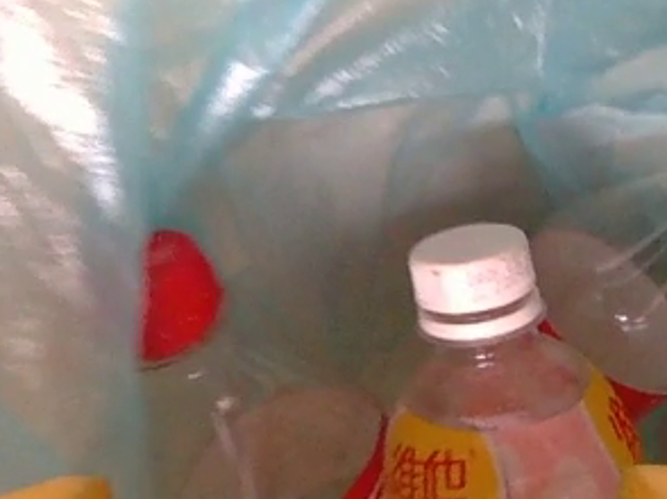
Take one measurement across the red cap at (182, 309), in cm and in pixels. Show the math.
Physical size ~ 2.7 cm
Endpoints: (181, 351), (186, 236)
Apparent size = sqrt((186 - 181)**2 + (351 - 236)**2) = 115 px
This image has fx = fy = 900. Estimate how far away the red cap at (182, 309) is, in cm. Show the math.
Distance from the camera = focal length * physical size / apparent size = 900 * 2.7 / 115 = 21.1 cm
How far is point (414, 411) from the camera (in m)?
0.224
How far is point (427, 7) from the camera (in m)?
0.206
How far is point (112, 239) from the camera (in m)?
0.174
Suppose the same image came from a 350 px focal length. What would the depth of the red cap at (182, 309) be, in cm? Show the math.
Distance from the camera = focal length * physical size / apparent size = 350 * 2.7 / 115 = 8.2 cm
